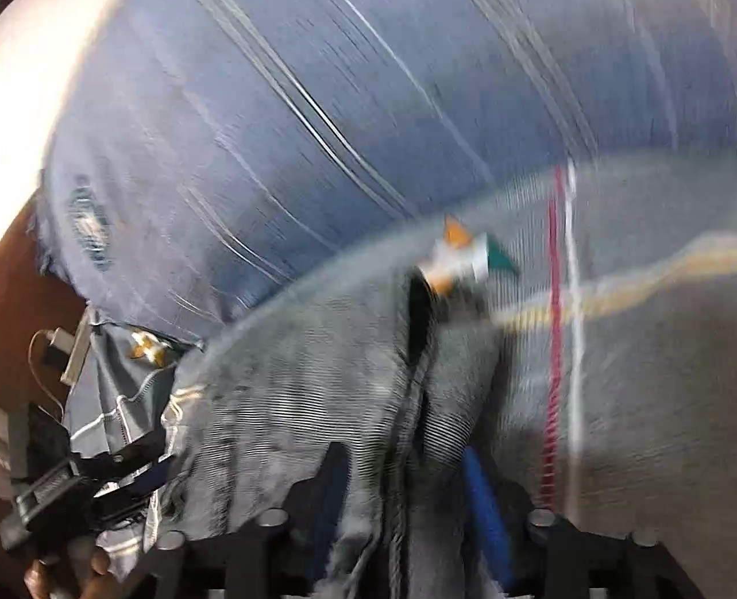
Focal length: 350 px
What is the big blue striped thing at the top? A pillow or cushion
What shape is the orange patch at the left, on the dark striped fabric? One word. Star
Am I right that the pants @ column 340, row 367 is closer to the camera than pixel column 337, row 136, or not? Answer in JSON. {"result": true}
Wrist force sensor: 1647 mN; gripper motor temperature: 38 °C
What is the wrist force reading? The wrist force sensor reads 1647 mN.
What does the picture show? A gripper is held over a dark grey garment lying on striped fabric, with a blue striped pillow or cushion behind it and another gripper at the left.
